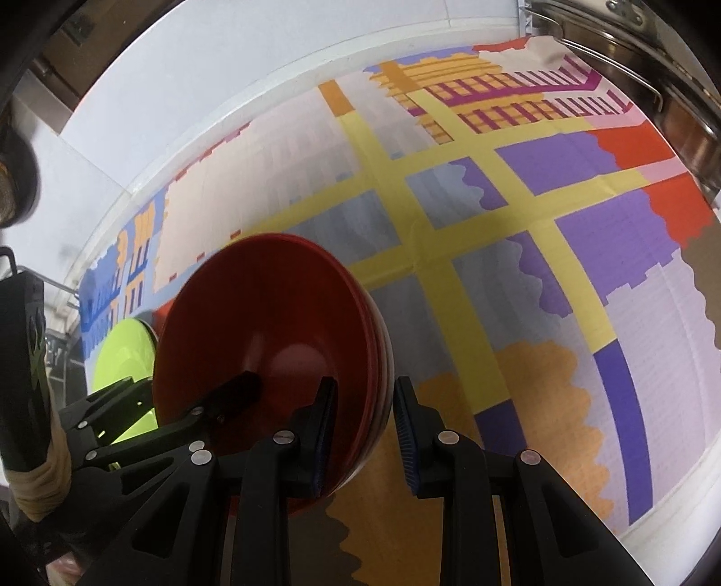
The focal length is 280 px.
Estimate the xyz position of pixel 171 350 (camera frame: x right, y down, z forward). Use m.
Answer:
(-0.103, 0.021, 0.121)

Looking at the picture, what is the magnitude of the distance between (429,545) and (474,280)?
0.546 ft

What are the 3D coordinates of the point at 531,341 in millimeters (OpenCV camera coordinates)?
(97, 18, 141)

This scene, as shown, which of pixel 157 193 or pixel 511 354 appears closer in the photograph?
pixel 511 354

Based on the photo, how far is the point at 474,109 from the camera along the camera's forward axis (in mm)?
210

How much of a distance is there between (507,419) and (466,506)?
0.335 feet

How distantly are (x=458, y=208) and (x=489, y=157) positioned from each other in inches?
2.54

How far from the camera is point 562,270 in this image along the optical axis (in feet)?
0.480

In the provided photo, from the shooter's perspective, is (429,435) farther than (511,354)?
No

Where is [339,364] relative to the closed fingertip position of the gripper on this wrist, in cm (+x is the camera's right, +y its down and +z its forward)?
(-1.4, -1.0, 0.7)

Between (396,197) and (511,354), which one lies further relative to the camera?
(396,197)

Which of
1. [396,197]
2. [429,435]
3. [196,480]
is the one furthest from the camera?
[396,197]

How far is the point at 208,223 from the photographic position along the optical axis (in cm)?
26.0

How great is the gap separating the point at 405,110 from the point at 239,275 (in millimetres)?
240

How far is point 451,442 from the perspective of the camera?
0.072 m

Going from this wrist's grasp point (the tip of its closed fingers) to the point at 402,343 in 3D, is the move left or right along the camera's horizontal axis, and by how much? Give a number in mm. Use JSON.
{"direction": "right", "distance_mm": 21}

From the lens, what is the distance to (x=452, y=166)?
0.634ft

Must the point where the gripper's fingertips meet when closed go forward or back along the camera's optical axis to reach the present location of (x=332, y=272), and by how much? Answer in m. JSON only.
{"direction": "back", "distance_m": 0.021}

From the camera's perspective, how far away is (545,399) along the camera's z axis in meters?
0.128

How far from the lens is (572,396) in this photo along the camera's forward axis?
12.3 centimetres

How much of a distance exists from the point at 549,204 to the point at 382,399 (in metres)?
0.183

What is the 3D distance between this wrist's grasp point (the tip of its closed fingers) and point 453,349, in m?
0.057

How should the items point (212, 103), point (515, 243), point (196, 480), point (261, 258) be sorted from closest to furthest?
point (196, 480) < point (261, 258) < point (515, 243) < point (212, 103)

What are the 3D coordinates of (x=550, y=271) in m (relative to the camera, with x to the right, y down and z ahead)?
(0.119, -0.025, 0.149)

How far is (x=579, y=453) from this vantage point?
110 mm

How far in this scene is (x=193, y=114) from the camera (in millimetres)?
261

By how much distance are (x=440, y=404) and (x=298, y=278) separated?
0.102 meters
